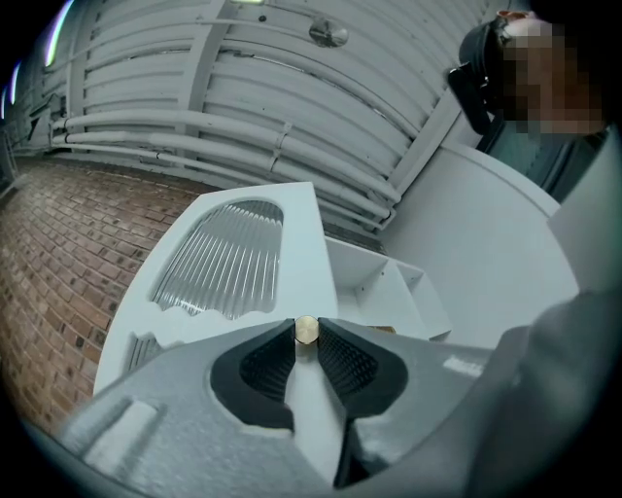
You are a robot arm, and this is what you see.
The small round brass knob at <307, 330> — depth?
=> about 0.106 m
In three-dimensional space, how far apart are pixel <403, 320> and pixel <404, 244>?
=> about 0.914 m
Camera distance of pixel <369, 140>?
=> about 1.051 m
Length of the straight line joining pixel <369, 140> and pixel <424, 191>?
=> about 0.635 m
